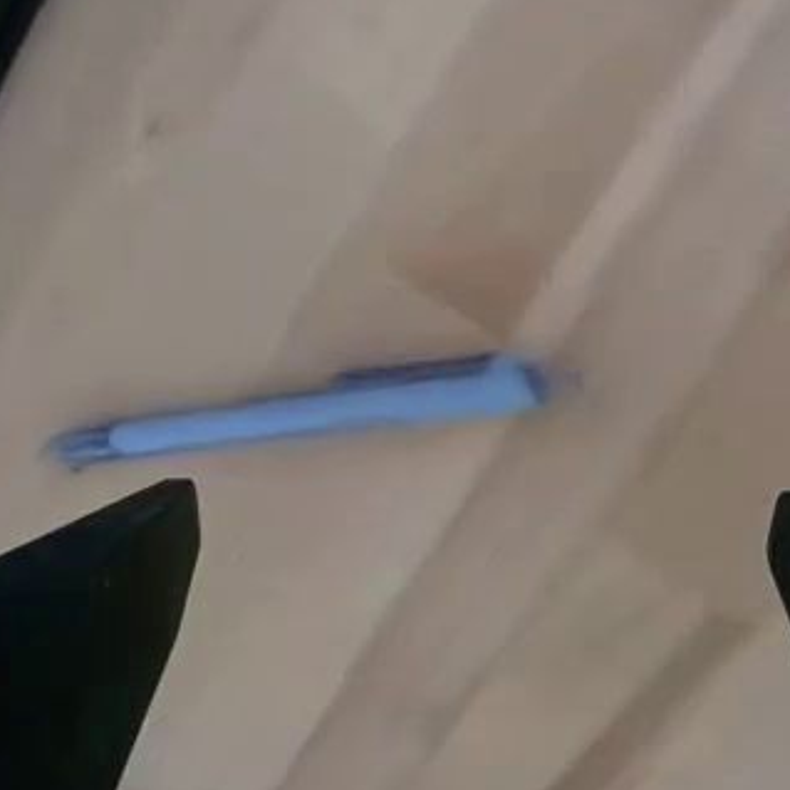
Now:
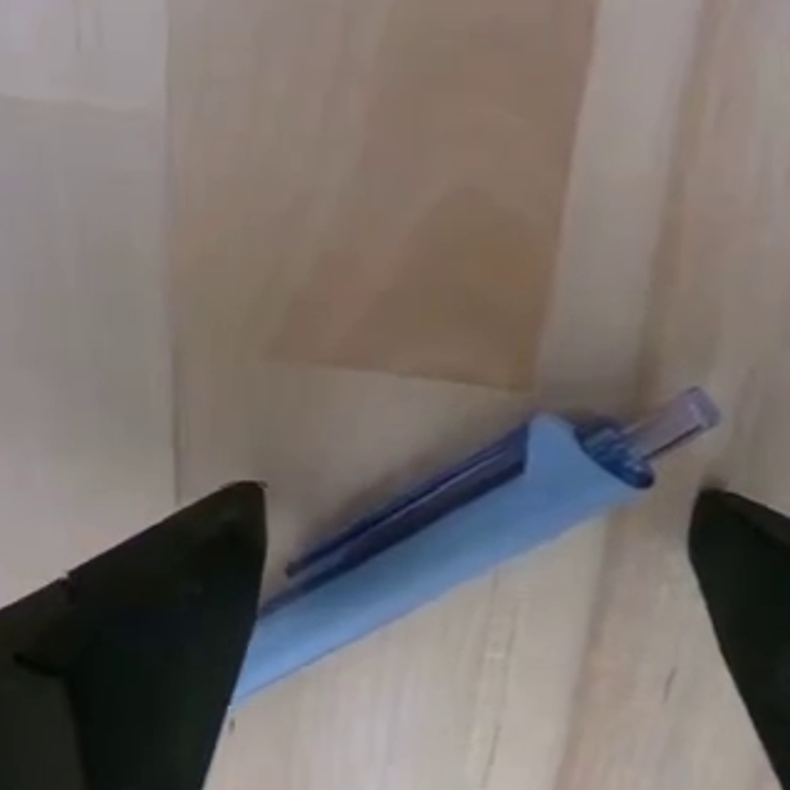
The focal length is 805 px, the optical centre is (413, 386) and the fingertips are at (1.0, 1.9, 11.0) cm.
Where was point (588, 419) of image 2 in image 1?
[526, 365]
